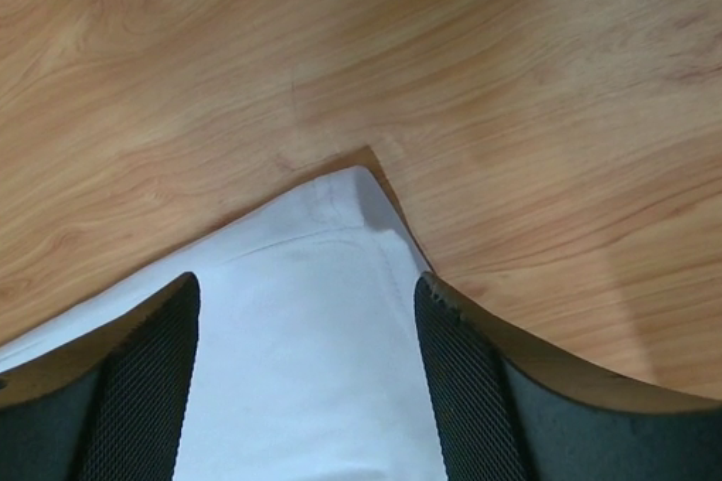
Query: What is the Euclidean distance from the gripper fingertips to the white cloth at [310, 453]?
[a] 47 mm [b] 162 mm [c] 107 mm [d] 71 mm
Result: b
